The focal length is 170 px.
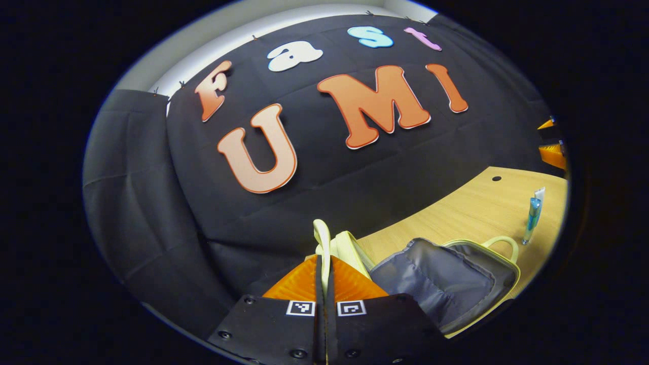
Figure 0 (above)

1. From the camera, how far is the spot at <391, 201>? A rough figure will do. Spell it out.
Sixty-four centimetres.
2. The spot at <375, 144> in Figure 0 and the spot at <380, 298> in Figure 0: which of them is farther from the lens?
The spot at <375, 144> in Figure 0.
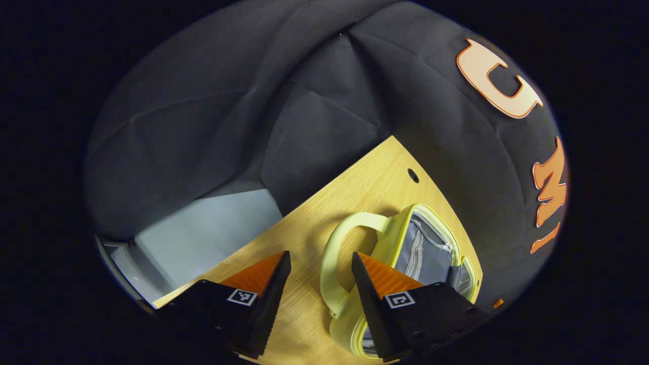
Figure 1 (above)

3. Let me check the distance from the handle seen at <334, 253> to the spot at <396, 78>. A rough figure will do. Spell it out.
Sixty centimetres.
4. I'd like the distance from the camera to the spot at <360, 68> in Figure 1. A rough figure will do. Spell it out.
Forty-two centimetres.
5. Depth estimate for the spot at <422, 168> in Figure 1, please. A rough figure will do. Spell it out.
Fifty-five centimetres.
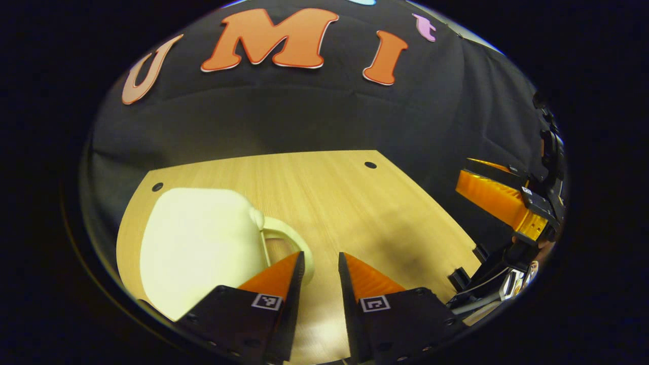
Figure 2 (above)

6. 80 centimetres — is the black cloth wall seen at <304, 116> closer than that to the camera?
Yes.
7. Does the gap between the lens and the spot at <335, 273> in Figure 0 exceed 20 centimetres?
No.
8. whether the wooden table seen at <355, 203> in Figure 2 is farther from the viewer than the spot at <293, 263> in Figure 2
Yes.
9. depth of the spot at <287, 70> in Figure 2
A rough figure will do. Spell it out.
Thirty-eight centimetres.
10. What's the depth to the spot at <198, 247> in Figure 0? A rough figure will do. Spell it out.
Fifty-three centimetres.
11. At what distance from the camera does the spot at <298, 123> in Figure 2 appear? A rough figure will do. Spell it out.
Fifty-seven centimetres.
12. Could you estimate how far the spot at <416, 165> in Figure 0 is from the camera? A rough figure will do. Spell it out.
Fifty-nine centimetres.
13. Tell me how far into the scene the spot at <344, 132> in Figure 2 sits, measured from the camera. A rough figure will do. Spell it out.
Sixty-six centimetres.
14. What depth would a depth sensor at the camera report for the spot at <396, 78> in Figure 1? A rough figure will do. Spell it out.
Thirty-nine centimetres.
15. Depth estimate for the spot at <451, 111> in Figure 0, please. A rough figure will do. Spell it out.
Fifty centimetres.
